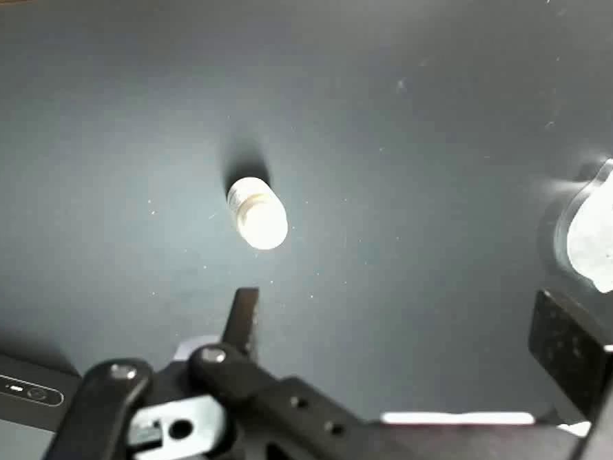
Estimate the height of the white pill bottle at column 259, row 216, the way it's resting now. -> Its top is 11.6 centimetres up.
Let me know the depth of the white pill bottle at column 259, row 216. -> Around 46.1 centimetres.
